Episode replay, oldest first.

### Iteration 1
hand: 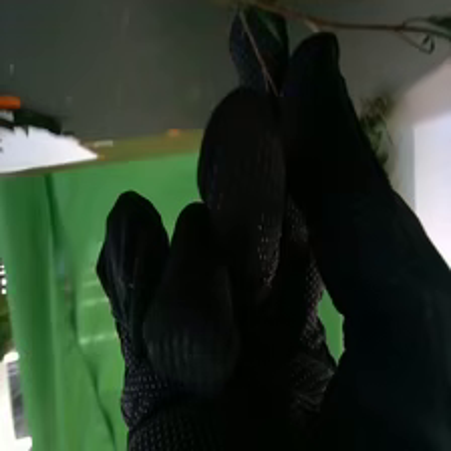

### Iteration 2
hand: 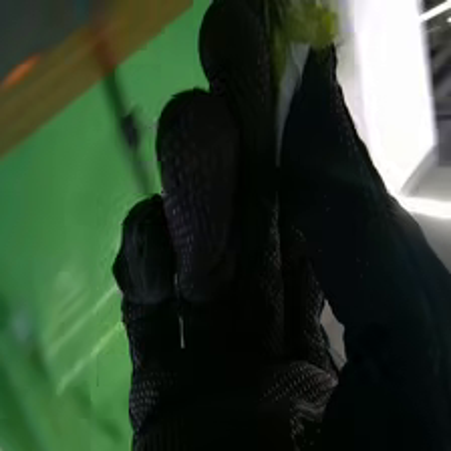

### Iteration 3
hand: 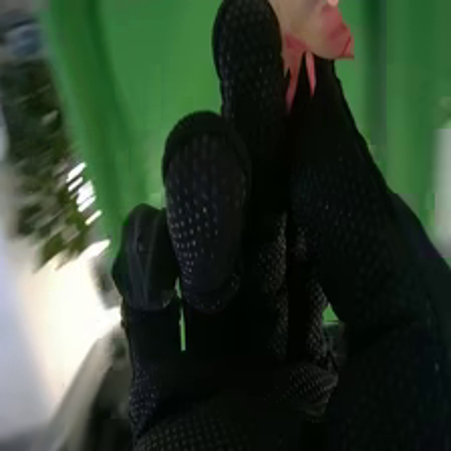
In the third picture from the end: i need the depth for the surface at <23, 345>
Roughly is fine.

117 cm

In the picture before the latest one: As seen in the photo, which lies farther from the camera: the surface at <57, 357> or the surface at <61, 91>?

the surface at <57, 357>

